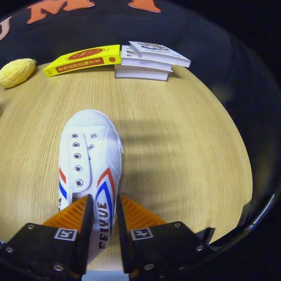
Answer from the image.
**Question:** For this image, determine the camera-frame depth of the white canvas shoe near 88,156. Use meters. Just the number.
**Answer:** 0.134

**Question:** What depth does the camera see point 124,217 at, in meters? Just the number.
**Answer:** 0.091

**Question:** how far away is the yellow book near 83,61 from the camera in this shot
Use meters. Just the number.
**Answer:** 0.276

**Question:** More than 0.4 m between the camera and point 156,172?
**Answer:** nope

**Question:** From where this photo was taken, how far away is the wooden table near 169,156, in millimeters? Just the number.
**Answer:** 202

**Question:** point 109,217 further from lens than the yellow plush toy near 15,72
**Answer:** nope

